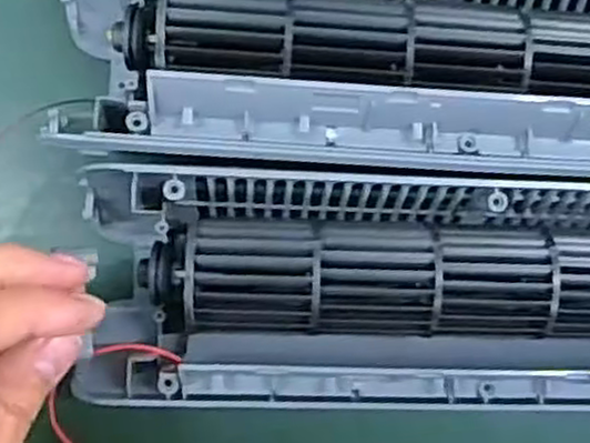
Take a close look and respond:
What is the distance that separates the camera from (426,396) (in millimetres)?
299

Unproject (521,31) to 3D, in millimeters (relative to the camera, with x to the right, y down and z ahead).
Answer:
(84, -70, 300)

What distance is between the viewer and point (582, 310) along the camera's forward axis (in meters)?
0.30

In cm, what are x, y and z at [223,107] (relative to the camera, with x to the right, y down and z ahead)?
(-2.4, -3.9, 28.4)

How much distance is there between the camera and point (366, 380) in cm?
30.1

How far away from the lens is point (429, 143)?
291 millimetres

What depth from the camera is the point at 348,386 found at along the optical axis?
0.30 metres

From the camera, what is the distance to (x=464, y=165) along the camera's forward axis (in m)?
0.30

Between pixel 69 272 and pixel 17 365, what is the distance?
3.3 cm

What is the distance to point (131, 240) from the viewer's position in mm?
336

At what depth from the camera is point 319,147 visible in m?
0.29

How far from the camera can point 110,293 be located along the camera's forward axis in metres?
0.34

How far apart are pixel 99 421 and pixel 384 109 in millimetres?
178

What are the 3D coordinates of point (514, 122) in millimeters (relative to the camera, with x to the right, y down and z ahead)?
(78, -35, 289)
